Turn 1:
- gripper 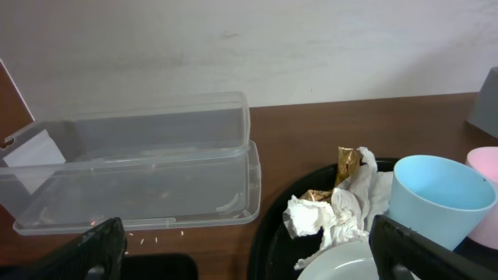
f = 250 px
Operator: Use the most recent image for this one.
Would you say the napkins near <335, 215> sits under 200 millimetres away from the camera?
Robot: nope
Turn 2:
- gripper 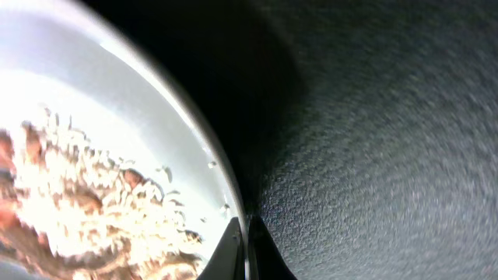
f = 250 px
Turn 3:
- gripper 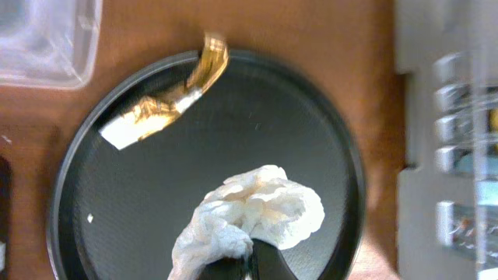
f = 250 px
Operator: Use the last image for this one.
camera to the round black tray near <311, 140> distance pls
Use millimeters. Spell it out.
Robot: three hundred forty millimetres
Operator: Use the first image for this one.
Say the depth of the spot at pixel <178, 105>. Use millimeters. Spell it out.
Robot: five hundred eighty-three millimetres
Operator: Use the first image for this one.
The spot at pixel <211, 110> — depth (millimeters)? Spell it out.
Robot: four hundred thirty-four millimetres
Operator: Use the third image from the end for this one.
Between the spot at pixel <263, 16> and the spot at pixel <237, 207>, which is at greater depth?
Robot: the spot at pixel <263, 16>
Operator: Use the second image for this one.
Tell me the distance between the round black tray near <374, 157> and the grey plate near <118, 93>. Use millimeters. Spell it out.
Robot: ninety-two millimetres
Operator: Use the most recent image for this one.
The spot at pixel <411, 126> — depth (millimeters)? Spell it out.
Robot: three hundred seventy-nine millimetres
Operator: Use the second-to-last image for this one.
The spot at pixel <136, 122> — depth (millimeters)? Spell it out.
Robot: ninety-six millimetres
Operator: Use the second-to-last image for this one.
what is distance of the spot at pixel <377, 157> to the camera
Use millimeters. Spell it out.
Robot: eighty-one millimetres
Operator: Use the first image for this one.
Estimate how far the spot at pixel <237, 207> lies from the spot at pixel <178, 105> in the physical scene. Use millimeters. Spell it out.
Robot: three hundred forty-two millimetres
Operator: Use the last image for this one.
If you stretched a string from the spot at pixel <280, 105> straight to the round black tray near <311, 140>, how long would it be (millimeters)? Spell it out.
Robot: sixty-four millimetres
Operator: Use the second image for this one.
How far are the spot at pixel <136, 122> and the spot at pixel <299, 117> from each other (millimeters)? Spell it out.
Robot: sixty-one millimetres
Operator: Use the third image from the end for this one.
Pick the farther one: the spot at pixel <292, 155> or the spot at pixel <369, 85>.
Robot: the spot at pixel <369, 85>
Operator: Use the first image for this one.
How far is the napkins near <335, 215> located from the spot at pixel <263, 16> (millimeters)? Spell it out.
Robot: four hundred five millimetres
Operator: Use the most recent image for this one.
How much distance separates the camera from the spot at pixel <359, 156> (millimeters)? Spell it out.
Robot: three hundred fifty-five millimetres
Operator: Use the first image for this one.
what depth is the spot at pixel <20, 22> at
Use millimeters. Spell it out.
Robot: four hundred seventy-nine millimetres
